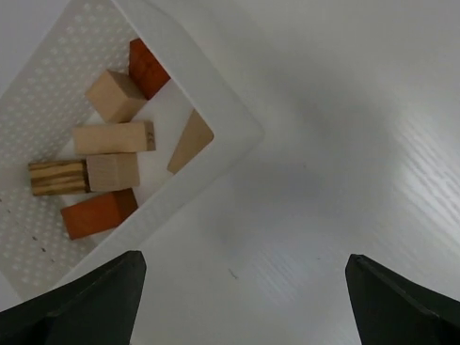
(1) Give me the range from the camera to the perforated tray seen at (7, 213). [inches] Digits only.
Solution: 11.8
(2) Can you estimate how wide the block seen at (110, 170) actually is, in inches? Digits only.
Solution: 1.6
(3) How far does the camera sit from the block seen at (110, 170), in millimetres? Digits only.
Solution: 305
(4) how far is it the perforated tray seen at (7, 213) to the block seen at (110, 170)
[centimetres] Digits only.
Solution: 9.0
